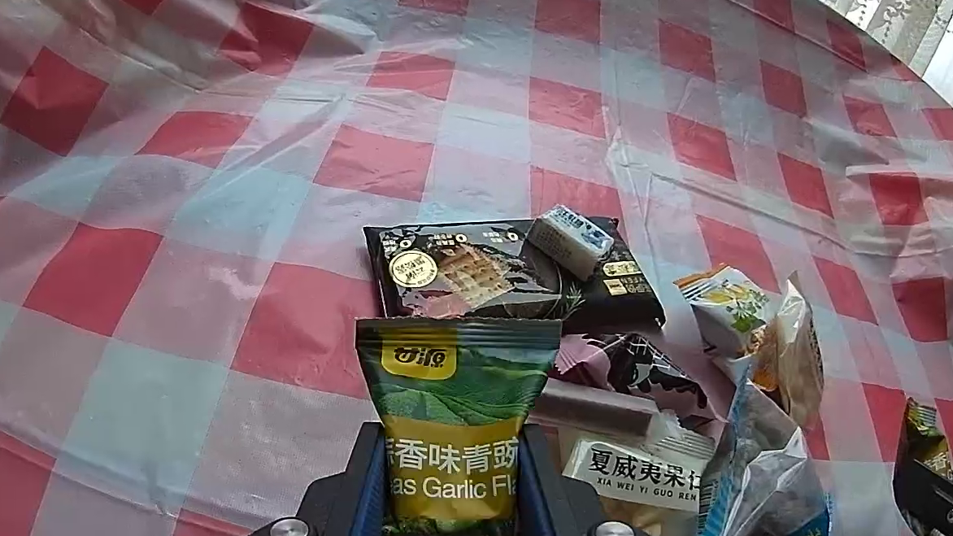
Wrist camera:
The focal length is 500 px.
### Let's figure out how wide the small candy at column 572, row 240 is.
Approx. 3.2 cm.

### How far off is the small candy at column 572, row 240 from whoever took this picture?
Approx. 20.6 cm.

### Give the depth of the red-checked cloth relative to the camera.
Approx. 27.3 cm.

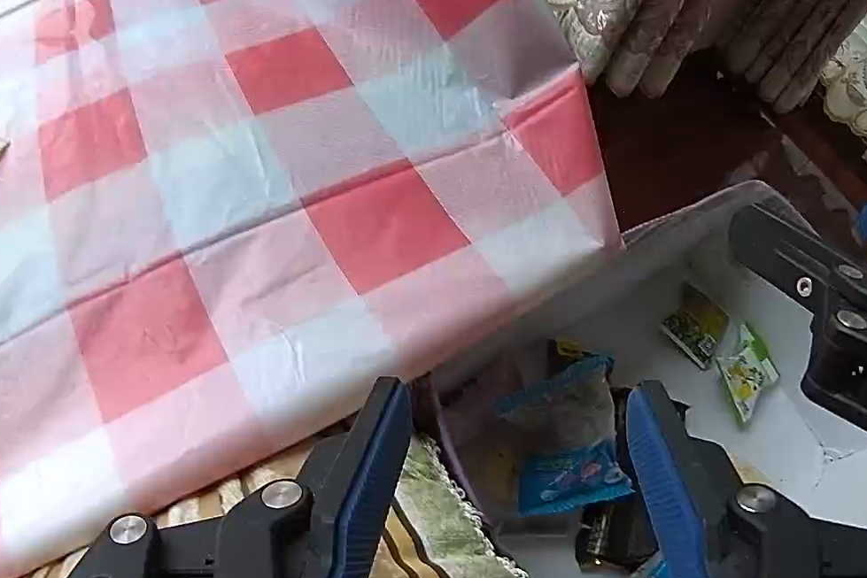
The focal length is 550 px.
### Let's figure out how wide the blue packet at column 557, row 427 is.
Approx. 6.2 cm.

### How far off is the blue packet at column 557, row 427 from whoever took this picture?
Approx. 30.2 cm.

